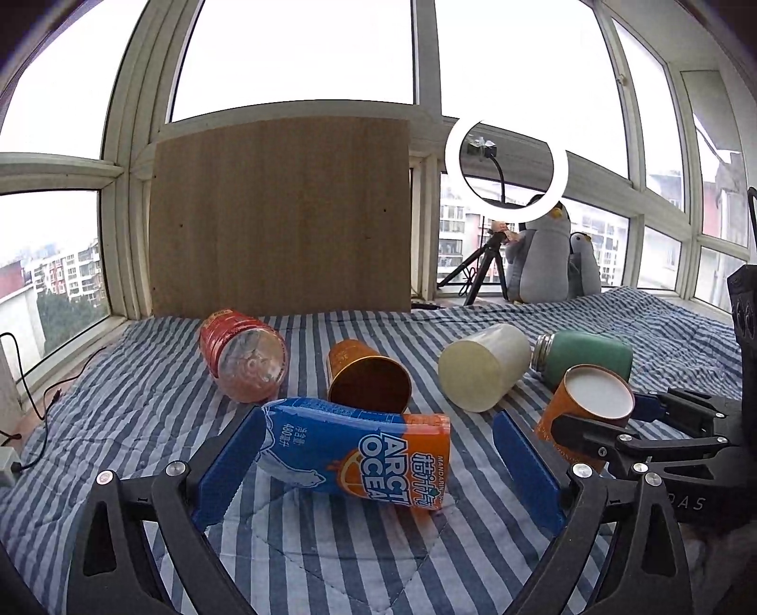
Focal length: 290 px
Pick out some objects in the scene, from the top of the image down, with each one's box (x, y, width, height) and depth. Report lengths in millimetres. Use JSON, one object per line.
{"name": "brown wooden board", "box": [149, 117, 262, 201], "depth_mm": 513}
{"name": "white ring light", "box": [445, 119, 123, 104], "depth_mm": 484}
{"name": "penguin plush toy", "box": [505, 202, 66, 101], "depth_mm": 628}
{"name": "penguin plush toy", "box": [568, 232, 33, 67], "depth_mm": 665}
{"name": "black tripod", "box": [437, 232, 71, 74], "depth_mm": 590}
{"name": "white plastic cup", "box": [438, 323, 93, 90], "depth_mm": 260}
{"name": "green bottle", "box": [531, 331, 102, 60], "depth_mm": 289}
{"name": "brown cup", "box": [328, 339, 84, 74], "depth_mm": 253}
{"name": "blue orange soda can", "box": [256, 397, 194, 113], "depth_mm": 161}

